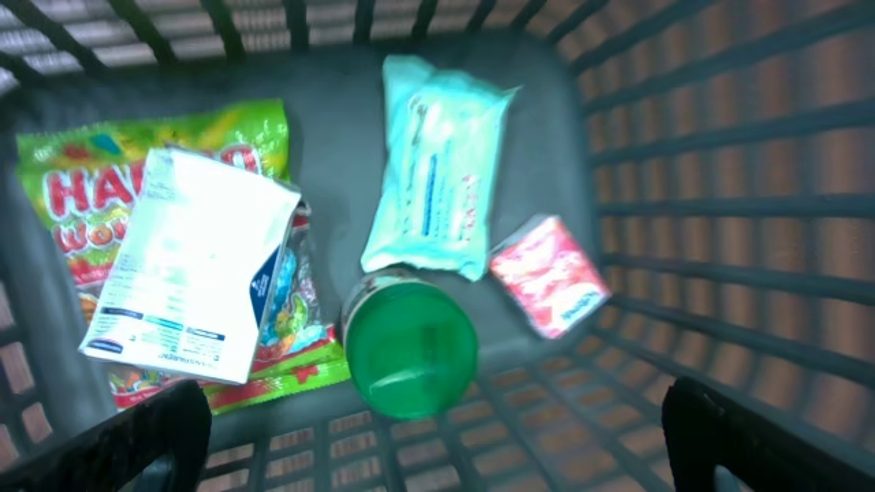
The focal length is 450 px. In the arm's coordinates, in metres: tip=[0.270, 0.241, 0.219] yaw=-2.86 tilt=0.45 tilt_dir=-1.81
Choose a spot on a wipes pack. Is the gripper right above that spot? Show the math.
Wipes pack: pixel (445, 107)
Going straight down, the gripper lands at: (374, 295)
Error right in the picture ≈ 0.045 m
Error up in the picture ≈ 0.105 m
Picture right, in the arm's axes = (cos(yaw), sin(yaw)) = (cos(-2.86), sin(-2.86)) = (-0.961, -0.278)
Picture up, in the arm's axes = (-sin(yaw), cos(yaw)) = (0.278, -0.961)
Move = error right × picture right + error up × picture up = 0.045 × (-0.961, -0.278) + 0.105 × (0.278, -0.961) = (-0.014, -0.113) m
New position = tip + move = (0.270, 0.241) + (-0.014, -0.113) = (0.256, 0.128) m
Distance to move = √((-0.014)² + (-0.113)²) = 0.114 m
Lined up (within 0.02 m)? 0.114 ≥ 0.02, so no
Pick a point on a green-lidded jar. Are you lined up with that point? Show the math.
Green-lidded jar: pixel (412, 347)
Going straight down, the gripper lands at: (374, 295)
Error right in the picture ≈ 0.016 m
Error up in the picture ≈ -0.022 m
Picture right, in the arm's axes = (cos(yaw), sin(yaw)) = (cos(-2.86), sin(-2.86)) = (-0.961, -0.278)
Picture up, in the arm's axes = (-sin(yaw), cos(yaw)) = (0.278, -0.961)
Move = error right × picture right + error up × picture up = 0.016 × (-0.961, -0.278) + (-0.022) × (0.278, -0.961) = (-0.021, 0.017) m
New position = tip + move = (0.270, 0.241) + (-0.021, 0.017) = (0.249, 0.258) m
Distance to move = √((-0.021)² + 0.017²) = 0.027 m
Lined up (within 0.02 m)? 0.027 ≥ 0.02, so no
